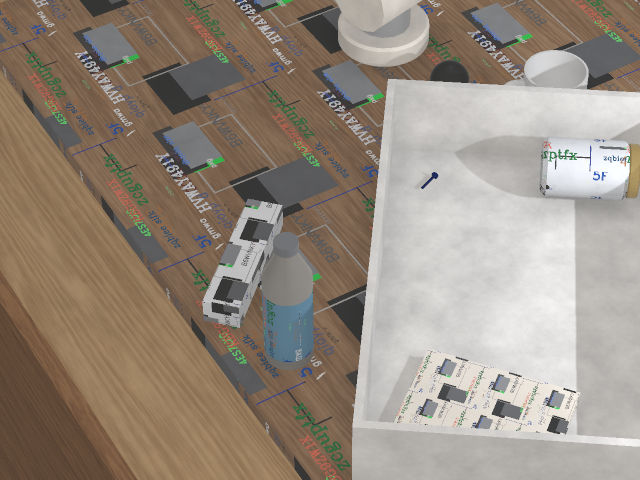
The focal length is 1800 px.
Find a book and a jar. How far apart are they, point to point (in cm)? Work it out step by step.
Book: pixel (484, 398), depth ≈ 216.7 cm
Jar: pixel (589, 168), depth ≈ 237.1 cm
Gap across the image ≈ 32.5 cm
Depth gap = 237.1 - 216.7 = 20.4 cm
Straight-line distance = sqrt(gap across the image^2 + depth gap^2) = sqrt(32.5^2 + 20.4^2) = 38.4 cm
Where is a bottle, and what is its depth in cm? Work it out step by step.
Pixel: (287, 305)
Opposite edges: (262, 301), (312, 300)
Apparent size = sqrt((312 - 262)^2 + (301 - 300)^2) = 50 px
Real size ≈ 6.0 cm
Depth = focal length * real size / apparent size = 1800 * 6.0 / 50 = 216.0 cm
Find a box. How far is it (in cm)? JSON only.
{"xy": [242, 263], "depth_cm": 229.8}
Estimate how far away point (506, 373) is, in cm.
219.4
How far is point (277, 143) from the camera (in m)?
2.51
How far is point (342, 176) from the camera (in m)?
2.47
